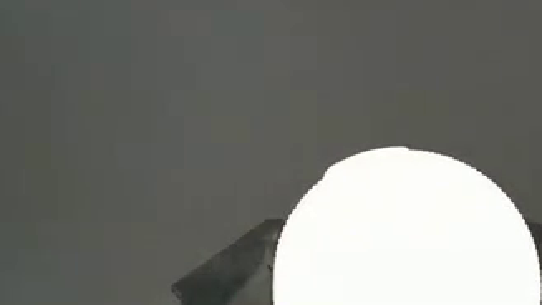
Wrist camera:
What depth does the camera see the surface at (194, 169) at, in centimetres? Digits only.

22.2

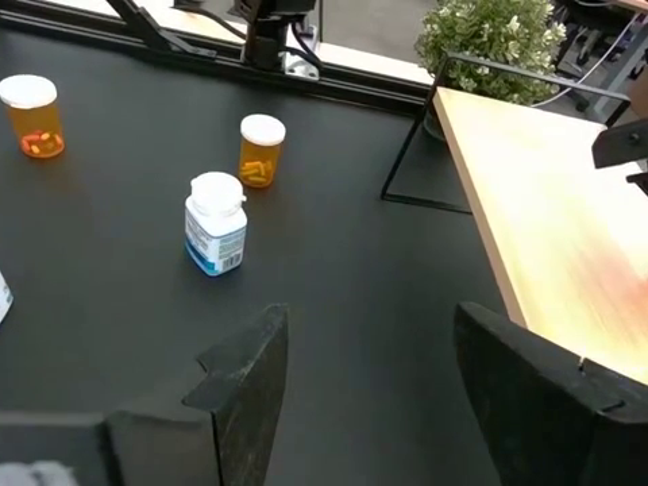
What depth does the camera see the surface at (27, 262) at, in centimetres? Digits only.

35.8

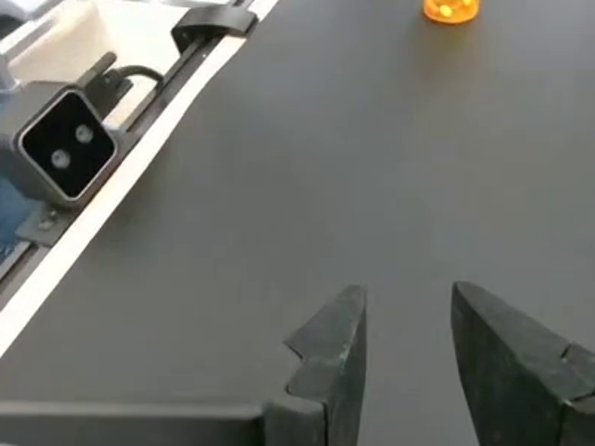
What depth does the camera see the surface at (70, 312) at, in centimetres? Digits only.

22.8

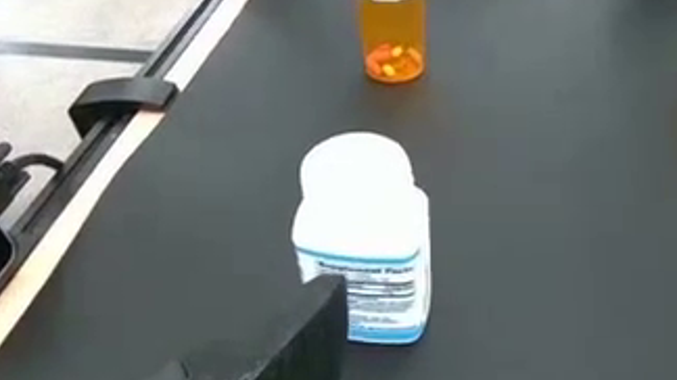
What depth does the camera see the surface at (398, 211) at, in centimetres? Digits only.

24.9

